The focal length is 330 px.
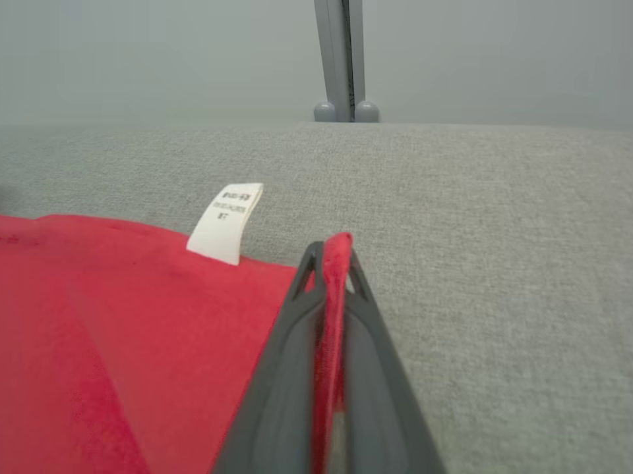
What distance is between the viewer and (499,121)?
1.541 feet

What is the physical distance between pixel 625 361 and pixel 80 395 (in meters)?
0.20

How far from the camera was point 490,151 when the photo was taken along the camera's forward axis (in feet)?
0.68

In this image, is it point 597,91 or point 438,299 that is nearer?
point 438,299

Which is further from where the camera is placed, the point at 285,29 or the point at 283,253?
the point at 285,29

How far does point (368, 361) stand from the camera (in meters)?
0.07

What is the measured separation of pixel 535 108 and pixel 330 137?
37.8cm

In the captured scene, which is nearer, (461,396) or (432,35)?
(461,396)

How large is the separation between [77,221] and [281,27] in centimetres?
41.2

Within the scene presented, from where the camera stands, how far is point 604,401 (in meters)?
0.10

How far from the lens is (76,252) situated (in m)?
0.17

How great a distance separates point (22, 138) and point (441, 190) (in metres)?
0.39

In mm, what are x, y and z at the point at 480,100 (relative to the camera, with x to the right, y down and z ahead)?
(240, -201, 455)

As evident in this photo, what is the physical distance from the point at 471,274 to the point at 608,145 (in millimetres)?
163

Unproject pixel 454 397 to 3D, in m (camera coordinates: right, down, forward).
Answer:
(0.047, 0.055, 0.108)

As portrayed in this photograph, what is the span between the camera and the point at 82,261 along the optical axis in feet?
0.53

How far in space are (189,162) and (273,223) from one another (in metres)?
0.10

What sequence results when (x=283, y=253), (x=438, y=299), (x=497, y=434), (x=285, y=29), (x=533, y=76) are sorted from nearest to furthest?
(x=497, y=434)
(x=438, y=299)
(x=283, y=253)
(x=533, y=76)
(x=285, y=29)

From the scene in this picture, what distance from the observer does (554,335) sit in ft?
0.38

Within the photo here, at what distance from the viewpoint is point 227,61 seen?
52.1 cm

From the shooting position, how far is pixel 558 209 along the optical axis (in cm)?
16.0

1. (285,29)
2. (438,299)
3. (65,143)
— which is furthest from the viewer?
(285,29)

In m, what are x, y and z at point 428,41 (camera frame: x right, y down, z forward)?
(0.151, -0.264, 0.418)
